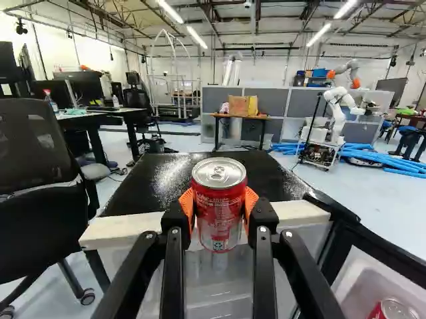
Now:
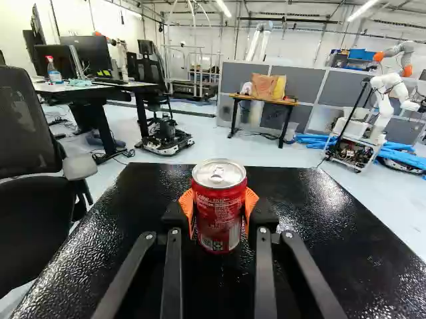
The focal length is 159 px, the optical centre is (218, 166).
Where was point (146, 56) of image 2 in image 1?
[134, 86]
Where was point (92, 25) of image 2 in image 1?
[77, 59]
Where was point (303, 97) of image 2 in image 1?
[274, 112]
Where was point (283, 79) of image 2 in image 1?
[254, 98]
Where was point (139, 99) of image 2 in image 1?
[129, 123]
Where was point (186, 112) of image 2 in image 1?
[172, 133]
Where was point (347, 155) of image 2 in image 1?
[315, 156]
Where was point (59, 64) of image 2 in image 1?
[55, 96]
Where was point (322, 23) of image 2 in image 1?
[286, 49]
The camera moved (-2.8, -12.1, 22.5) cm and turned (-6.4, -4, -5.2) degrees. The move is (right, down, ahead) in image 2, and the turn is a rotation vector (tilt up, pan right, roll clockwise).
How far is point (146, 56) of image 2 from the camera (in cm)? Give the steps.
In image 1: (134, 86)
Lens distortion: small
With the camera's turn undone = (134, 86) rotated by (6.4, 4, 5.2) degrees = (151, 58)
Parallax in x = 151 - 146 = 5 px, too small to triangulate
Depth: about 204.3 cm
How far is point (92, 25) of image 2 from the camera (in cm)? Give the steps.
In image 1: (77, 59)
Lens distortion: too large to triangulate
Depth: about 567.2 cm
